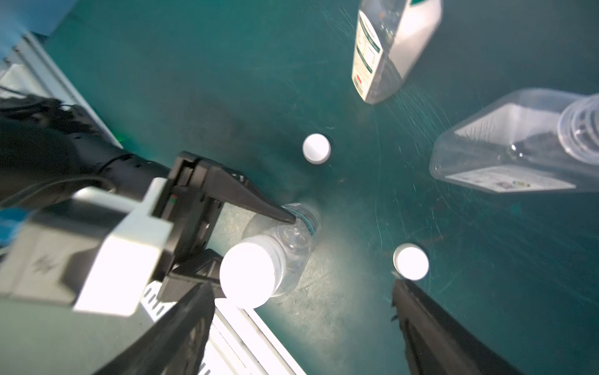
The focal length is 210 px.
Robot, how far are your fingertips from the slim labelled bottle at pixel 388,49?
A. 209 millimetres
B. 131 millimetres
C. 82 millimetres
A

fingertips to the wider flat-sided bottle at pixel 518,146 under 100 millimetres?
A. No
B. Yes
A

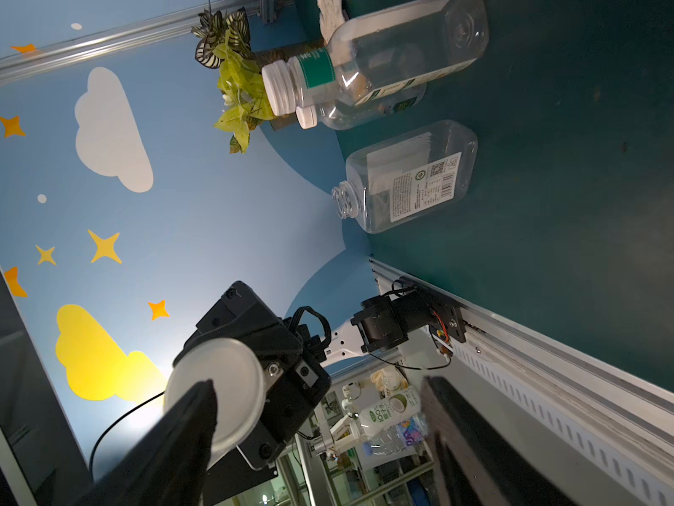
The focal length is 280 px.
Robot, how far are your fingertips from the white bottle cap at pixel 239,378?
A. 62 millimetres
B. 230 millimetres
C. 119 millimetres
A

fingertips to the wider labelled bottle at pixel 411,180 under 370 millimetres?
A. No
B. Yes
B

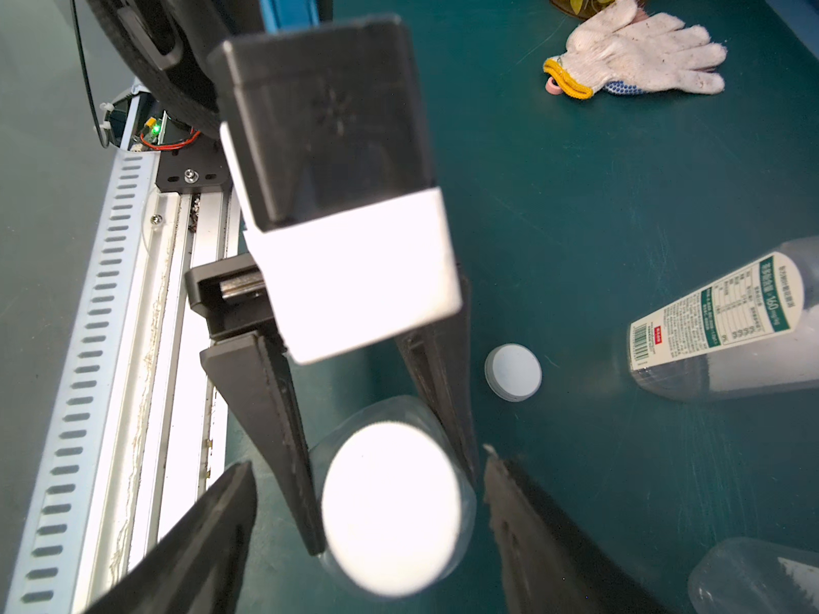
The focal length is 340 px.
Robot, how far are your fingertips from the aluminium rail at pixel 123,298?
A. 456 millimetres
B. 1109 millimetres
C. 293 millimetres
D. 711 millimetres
C

